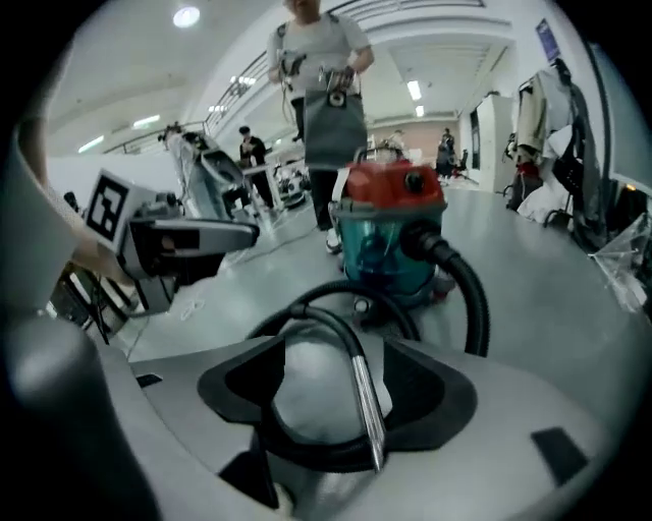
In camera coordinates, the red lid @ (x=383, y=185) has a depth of 27.4 cm.
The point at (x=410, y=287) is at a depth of 39.5 cm.
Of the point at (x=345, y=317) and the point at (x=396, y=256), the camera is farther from the point at (x=345, y=317).
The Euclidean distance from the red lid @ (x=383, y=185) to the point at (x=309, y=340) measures 46.4 cm.
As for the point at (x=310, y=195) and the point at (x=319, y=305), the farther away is the point at (x=310, y=195).
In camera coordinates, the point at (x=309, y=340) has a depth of 44.9 cm.
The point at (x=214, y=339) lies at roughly 49.3 cm from the camera.
